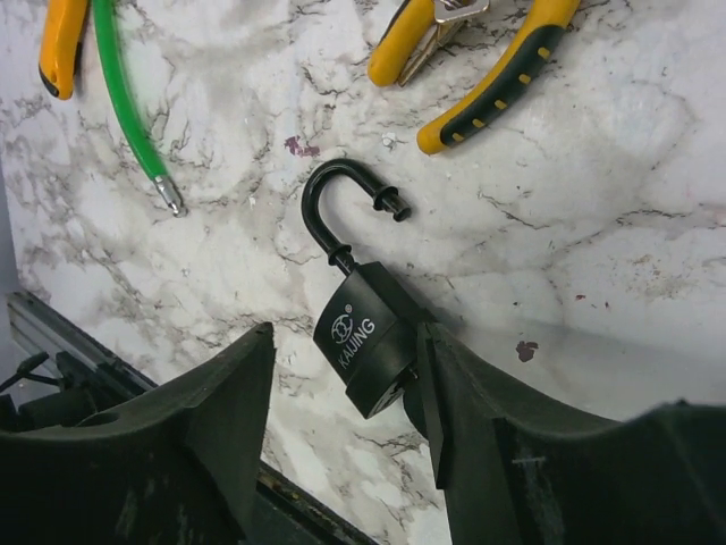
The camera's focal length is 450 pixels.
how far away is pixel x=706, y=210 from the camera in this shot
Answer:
132mm
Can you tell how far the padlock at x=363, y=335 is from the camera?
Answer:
175mm
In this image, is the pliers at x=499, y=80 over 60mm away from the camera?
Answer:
Yes
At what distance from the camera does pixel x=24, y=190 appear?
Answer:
505mm
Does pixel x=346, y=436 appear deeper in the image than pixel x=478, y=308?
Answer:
Yes
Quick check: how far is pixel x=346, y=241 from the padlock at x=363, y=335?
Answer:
62mm
